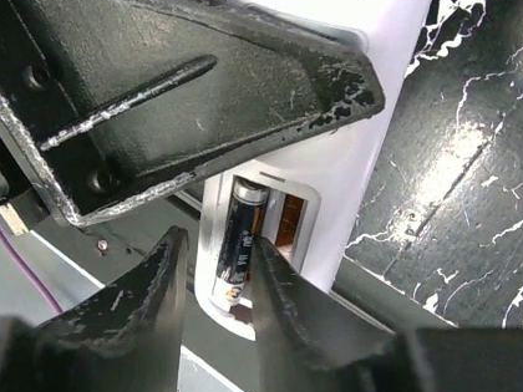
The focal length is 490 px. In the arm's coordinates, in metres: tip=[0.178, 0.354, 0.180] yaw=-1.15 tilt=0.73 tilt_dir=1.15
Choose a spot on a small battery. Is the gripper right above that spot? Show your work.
Small battery: at (249, 198)
Where the gripper would land: (218, 248)
Error right in the image ≈ 0.012 m
Error up in the image ≈ 0.020 m
Image right, in the arm's axes = (cos(yaw), sin(yaw)) = (cos(-1.15), sin(-1.15)) = (0.408, -0.913)
Image up, in the arm's axes = (-sin(yaw), cos(yaw)) = (0.913, 0.408)
Move = error right × image right + error up × image up = 0.012 × (0.408, -0.913) + 0.020 × (0.913, 0.408) = (0.023, -0.003) m
New position = tip + move = (0.178, 0.354) + (0.023, -0.003) = (0.201, 0.351) m
Length of the move = √(0.023² + (-0.003)²) = 0.023 m
Lined up (within 0.02 m)? 0.023 ≥ 0.02, so no
